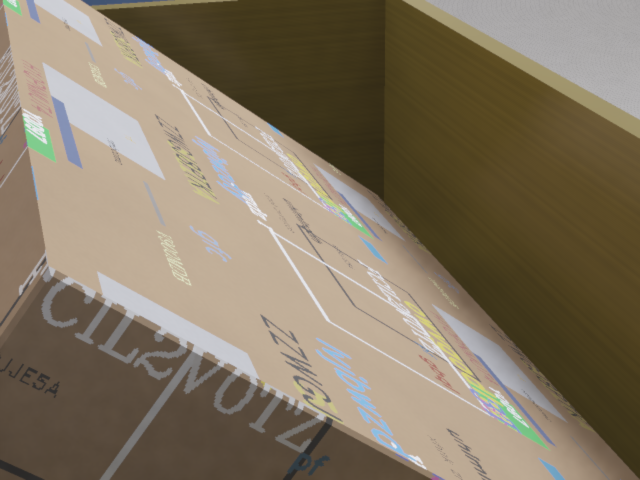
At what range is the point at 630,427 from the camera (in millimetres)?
368

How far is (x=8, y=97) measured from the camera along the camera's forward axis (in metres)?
0.260

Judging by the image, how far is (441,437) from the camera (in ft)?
0.740

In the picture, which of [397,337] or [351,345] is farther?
[397,337]

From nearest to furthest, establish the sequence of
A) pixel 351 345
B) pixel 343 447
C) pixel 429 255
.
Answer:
pixel 343 447
pixel 351 345
pixel 429 255

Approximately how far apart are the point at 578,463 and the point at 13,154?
0.495ft

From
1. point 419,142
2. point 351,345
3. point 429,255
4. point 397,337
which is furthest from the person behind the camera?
point 419,142

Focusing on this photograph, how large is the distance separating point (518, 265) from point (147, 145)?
0.187m

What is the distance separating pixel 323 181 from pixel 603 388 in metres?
0.129

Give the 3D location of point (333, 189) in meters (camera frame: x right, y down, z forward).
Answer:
(0.005, -0.019, 0.444)

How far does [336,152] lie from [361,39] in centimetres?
5.5

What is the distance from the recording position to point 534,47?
420.6 cm

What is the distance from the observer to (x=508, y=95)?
1.402 feet

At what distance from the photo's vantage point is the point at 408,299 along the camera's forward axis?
1.106 feet

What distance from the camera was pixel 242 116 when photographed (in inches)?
18.17

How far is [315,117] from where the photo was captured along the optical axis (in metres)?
0.560

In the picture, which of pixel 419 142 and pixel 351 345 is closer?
pixel 351 345

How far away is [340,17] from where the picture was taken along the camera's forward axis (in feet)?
1.788

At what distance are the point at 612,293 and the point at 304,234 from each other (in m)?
0.106

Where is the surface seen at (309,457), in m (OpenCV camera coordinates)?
(-0.002, 0.035, 0.192)

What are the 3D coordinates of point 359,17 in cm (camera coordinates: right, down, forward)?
(1.8, -10.1, 54.7)

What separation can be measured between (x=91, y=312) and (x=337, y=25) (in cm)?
39.0

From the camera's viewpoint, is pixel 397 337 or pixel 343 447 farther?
pixel 397 337
